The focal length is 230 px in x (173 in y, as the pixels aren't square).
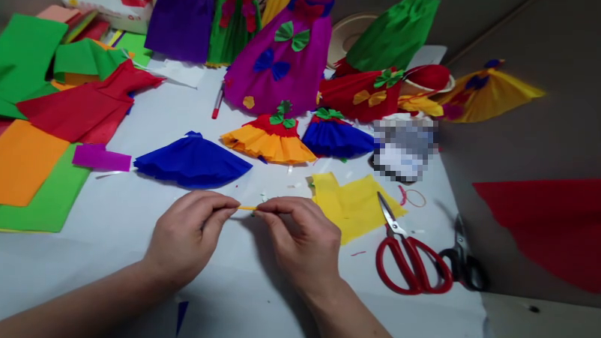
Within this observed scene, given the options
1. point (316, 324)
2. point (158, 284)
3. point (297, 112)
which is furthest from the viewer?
point (297, 112)

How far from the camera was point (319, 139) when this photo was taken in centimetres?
38.8

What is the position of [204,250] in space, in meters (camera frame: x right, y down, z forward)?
(-0.090, 0.103, 0.209)

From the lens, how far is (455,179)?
0.497 m

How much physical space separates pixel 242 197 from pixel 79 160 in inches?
8.71

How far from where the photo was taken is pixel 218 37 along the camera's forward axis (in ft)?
1.213

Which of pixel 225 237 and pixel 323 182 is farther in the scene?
pixel 323 182

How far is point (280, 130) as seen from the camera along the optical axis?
15.00 inches

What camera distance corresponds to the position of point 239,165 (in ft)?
1.016

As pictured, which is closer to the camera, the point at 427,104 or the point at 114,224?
the point at 114,224

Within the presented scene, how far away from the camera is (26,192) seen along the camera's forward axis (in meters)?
0.191

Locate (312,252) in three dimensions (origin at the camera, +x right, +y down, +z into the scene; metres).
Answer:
(0.009, 0.101, 0.229)

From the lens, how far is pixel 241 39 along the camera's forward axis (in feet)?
1.297

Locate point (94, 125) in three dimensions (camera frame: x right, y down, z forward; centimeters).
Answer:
(-28.5, -8.1, 26.2)

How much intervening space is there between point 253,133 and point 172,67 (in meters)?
0.231

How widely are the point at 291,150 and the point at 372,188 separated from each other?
15.2 cm

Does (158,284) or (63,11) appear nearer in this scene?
(158,284)

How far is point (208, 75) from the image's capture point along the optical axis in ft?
1.326

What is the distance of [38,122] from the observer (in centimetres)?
22.0

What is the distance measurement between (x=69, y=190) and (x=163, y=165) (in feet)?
0.401

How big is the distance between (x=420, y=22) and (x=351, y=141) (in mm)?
233

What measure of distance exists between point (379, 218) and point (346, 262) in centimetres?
9.9

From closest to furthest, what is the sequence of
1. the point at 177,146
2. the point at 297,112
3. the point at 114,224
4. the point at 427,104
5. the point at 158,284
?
the point at 158,284, the point at 114,224, the point at 177,146, the point at 297,112, the point at 427,104
